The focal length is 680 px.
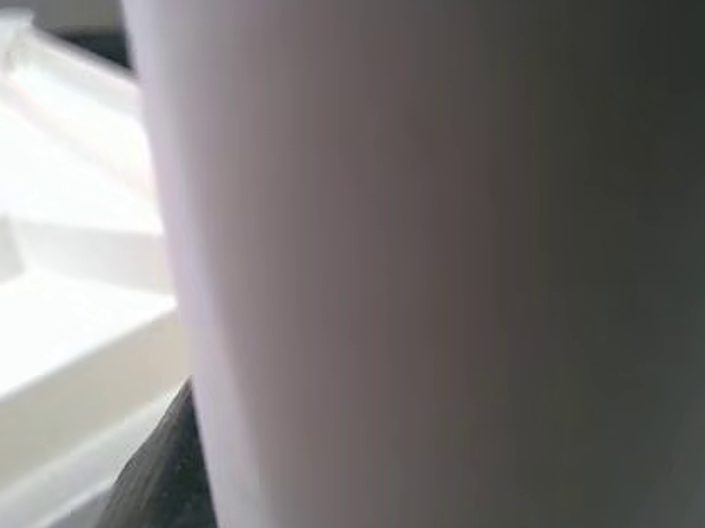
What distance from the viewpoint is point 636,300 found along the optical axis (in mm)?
47

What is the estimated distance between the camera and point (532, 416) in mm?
50

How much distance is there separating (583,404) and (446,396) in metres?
0.01

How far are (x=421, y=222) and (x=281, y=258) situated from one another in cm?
1.2

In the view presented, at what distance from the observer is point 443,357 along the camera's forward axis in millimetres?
50

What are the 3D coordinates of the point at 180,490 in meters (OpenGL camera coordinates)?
(-0.016, -0.021, -0.063)

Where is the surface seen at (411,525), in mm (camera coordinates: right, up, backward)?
(5, -21, -55)

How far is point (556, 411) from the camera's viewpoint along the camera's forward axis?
5.0cm

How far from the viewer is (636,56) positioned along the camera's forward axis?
0.04 meters

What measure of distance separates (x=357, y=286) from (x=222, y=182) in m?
0.01

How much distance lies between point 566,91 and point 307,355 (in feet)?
0.09

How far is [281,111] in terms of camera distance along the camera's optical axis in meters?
0.05

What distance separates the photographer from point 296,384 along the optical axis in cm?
5.4

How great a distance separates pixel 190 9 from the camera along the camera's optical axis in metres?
0.05

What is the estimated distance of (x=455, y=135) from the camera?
1.74 inches

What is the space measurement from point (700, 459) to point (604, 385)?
11mm

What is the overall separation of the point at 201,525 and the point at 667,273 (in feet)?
0.14

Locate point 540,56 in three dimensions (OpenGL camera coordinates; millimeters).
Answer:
(12, 13, -42)
